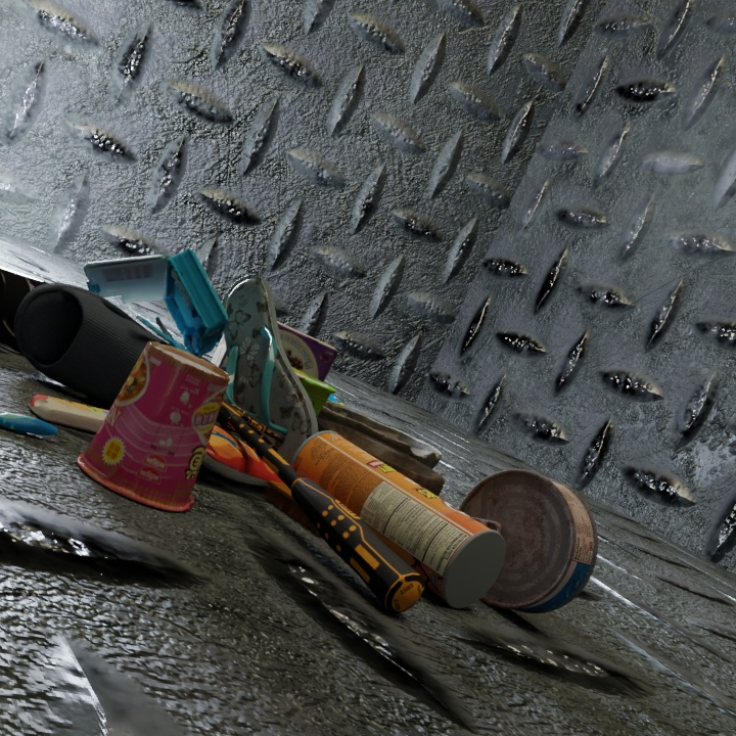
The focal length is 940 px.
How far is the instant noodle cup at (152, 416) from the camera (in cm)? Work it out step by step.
Edge pixels: (190, 354), (128, 498)
Actual size across the line of sight ~ 12.2 cm
Size in the image = sqrt((190 - 128)**2 + (498 - 354)**2) = 157 px
Depth = focal length * actual size / size in the image = 940 * 12.2 / 157 = 73.0 cm
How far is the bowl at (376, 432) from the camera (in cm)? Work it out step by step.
Edge pixels: (323, 407), (439, 460)
Actual size across the line of sight ~ 16.7 cm
Size in the image = sqrt((439 - 323)**2 + (460 - 407)**2) = 128 px
Depth = focal length * actual size / size in the image = 940 * 16.7 / 128 = 122.6 cm
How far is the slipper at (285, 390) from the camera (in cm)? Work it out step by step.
Edge pixels: (229, 291), (292, 460)
Actual size across the line of sight ~ 20.0 cm
Size in the image = sqrt((292 - 229)**2 + (460 - 291)**2) = 180 px
Depth = focal length * actual size / size in the image = 940 * 20.0 / 180 = 104.4 cm
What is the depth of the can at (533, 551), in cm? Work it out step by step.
Edge pixels: (528, 471), (528, 613)
Actual size across the line of sight ~ 13.4 cm
Size in the image = 613 - 471 = 142 px
Depth = focal length * actual size / size in the image = 940 * 13.4 / 142 = 88.7 cm
